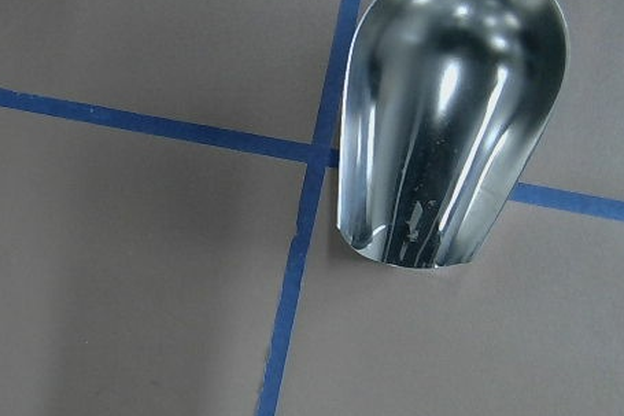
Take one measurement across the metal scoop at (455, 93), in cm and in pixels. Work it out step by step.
Real span ≈ 9.6 cm
Edge pixels: (350, 51), (542, 128)
Span in pixels = √((542 - 350)² + (128 - 51)²) = 207 px
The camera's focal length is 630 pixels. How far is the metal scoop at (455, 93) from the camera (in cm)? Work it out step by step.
Depth = focal length · real span / span in pixels = 630 · 9.6 / 207 = 29.2 cm
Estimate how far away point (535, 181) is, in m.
0.33
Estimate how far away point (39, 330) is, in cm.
35.8
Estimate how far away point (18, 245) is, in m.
0.36
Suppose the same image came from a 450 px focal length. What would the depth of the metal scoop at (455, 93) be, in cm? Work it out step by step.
Depth = focal length · real span / span in pixels = 450 · 9.6 / 207 = 20.9 cm
